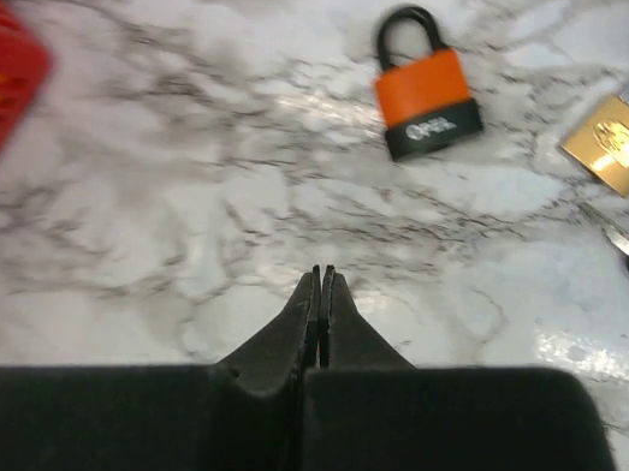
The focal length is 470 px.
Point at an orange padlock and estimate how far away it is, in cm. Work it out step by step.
Location: (428, 105)
Edge pixels: (376, 94), (460, 64)
Size in pixels = √((460 − 376)² + (94 − 64)²) = 89 px
Physical size ≈ 4.1 cm
Distance = focal length × physical size / size in pixels = 470 × 4.1 / 89 = 21.7 cm
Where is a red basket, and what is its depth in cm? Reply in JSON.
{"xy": [3, 65], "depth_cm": 26.3}
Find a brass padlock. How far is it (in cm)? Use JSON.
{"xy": [618, 143], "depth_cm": 20.6}
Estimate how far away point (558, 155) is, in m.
0.224
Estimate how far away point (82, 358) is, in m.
0.320
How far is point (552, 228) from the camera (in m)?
0.228
